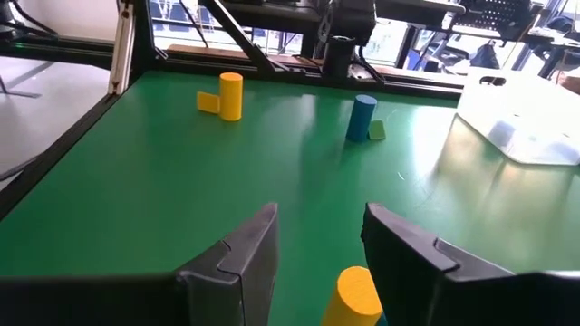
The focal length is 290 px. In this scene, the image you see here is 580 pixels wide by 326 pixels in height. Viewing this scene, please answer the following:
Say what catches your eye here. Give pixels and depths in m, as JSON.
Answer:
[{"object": "yellow cylinder", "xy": [352, 296], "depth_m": 0.160}]

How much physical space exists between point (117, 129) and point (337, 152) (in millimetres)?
279

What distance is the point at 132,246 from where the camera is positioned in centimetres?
23.5

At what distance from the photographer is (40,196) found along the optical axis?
0.857ft

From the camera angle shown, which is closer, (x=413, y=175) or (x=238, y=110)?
(x=413, y=175)

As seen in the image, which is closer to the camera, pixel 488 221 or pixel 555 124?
pixel 488 221

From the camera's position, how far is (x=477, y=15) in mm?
1983

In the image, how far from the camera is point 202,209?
0.278 meters

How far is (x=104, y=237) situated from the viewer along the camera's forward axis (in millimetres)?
238

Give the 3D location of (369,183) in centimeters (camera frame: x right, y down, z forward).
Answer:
(8.3, 2.3, 34.8)

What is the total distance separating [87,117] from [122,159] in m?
0.114

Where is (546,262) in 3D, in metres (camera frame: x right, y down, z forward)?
(0.242, 0.096, 0.286)

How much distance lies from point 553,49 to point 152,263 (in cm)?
338.4

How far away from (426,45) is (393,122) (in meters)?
2.967

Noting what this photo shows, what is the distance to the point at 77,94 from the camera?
454mm

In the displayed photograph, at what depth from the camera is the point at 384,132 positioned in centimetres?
43.9

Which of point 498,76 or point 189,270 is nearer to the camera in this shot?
point 189,270

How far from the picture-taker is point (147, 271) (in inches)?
8.66
